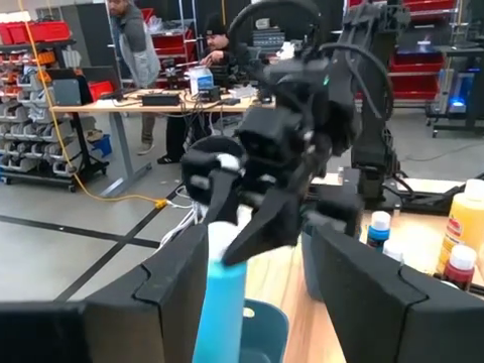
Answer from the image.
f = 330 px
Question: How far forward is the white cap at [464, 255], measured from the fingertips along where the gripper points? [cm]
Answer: Along where the gripper points, the separation between its tips and the white cap at [464, 255] is 27.0cm.

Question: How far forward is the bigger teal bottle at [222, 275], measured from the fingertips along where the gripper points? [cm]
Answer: Along where the gripper points, the separation between its tips and the bigger teal bottle at [222, 275] is 11.6cm.

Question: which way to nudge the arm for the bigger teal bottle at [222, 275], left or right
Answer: With respect to the fingers, the bigger teal bottle at [222, 275] is located on the left.

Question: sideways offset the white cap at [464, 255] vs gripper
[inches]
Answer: The horizontal offset in the image from the tool tip to the white cap at [464, 255] is 11.5in right.

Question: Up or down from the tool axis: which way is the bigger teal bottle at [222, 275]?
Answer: For pointing at the bigger teal bottle at [222, 275], the required vertical shift in the gripper's own frame is down.

